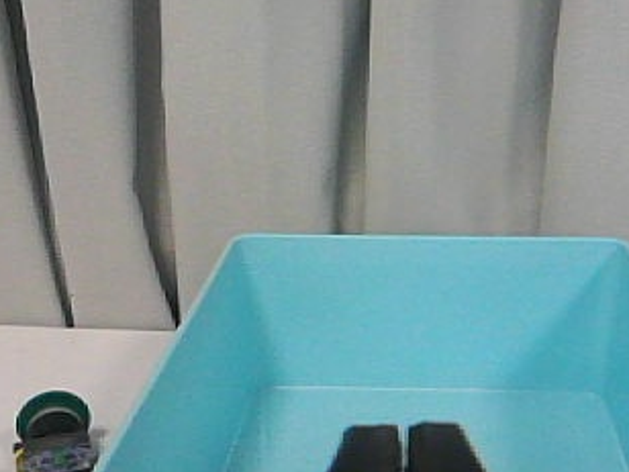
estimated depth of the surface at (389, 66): 61 cm
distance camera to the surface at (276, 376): 62 cm
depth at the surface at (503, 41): 62 cm
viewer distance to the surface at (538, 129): 64 cm
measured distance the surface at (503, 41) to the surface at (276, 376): 25 cm
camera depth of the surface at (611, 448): 55 cm
